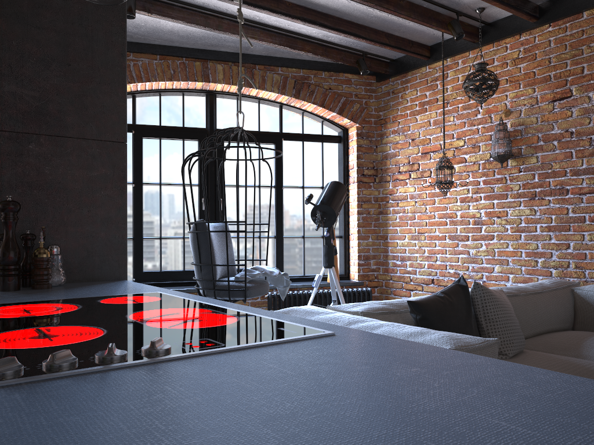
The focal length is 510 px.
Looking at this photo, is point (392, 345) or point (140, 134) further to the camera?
point (140, 134)

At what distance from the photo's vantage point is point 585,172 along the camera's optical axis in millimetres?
3656

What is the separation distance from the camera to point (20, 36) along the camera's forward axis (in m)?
1.69

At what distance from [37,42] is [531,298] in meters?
2.89

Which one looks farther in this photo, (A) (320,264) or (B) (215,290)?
(A) (320,264)

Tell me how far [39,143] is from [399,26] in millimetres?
3391

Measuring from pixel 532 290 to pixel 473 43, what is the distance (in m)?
2.25

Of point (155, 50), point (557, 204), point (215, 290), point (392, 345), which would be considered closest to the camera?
point (392, 345)

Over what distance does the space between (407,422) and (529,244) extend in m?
3.94

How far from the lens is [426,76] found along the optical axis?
4.82 meters

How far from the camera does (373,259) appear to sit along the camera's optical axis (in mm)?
5305

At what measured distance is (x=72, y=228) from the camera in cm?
177

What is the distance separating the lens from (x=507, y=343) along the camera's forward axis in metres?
2.48

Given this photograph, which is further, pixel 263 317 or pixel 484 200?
pixel 484 200

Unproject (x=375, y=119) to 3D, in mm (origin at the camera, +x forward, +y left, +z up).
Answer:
(5345, -817, 1111)

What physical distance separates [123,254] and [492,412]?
1625mm

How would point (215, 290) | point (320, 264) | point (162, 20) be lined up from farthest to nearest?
point (320, 264) > point (162, 20) > point (215, 290)

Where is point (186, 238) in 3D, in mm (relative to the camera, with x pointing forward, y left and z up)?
(4983, 1070, -122)

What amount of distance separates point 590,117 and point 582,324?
1.46m

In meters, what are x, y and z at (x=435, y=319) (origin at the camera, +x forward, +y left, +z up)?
(2.35, -0.63, -0.43)

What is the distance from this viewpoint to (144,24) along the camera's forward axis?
4.20 metres

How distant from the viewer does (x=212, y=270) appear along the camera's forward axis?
3.21m

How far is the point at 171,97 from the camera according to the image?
4176 centimetres
